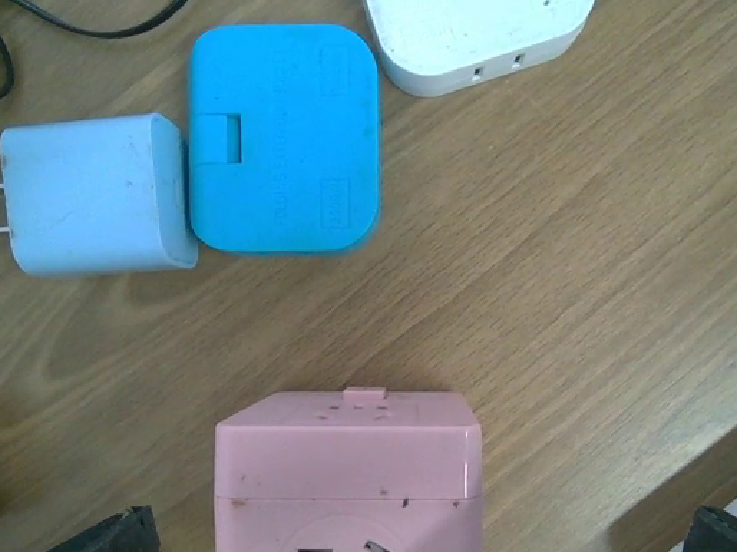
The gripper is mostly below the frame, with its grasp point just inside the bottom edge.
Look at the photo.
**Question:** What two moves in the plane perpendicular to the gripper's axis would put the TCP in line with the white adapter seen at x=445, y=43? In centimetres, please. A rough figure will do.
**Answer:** Move 1 cm to the right and 8 cm up.

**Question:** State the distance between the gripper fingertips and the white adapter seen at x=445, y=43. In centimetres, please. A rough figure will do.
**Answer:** I estimate 14 cm.

